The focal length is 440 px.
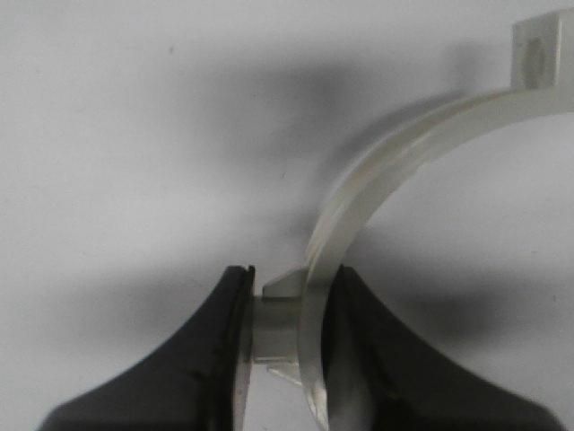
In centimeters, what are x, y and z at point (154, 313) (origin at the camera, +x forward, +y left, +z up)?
(14.6, 4.4, -3.9)

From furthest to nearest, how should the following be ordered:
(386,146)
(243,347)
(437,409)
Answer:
(386,146)
(243,347)
(437,409)

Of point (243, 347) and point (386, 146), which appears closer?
point (243, 347)

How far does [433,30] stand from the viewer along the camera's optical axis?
13.7cm

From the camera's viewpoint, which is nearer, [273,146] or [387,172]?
[387,172]

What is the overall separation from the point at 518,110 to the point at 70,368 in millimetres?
154

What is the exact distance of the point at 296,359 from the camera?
0.393ft

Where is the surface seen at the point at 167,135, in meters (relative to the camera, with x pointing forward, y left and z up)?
(0.138, 0.038, 0.019)

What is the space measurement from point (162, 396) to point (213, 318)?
0.096 feet

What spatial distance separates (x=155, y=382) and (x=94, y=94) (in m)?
0.099

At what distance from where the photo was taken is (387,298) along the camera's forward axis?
14.6cm

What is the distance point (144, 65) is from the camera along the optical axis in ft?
0.443

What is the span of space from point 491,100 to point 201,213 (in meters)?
0.089

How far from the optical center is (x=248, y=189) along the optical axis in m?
0.142

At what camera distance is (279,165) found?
0.141 metres

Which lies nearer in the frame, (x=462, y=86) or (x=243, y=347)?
(x=243, y=347)

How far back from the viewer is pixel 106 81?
135 millimetres

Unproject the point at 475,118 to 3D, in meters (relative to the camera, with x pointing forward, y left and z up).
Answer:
(0.103, -0.044, 0.018)

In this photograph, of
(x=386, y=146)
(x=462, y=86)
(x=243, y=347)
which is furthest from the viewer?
(x=462, y=86)

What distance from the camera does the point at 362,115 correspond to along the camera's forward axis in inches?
5.51

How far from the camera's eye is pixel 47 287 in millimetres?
143

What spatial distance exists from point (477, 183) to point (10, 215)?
0.148m

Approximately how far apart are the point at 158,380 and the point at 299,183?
85 millimetres
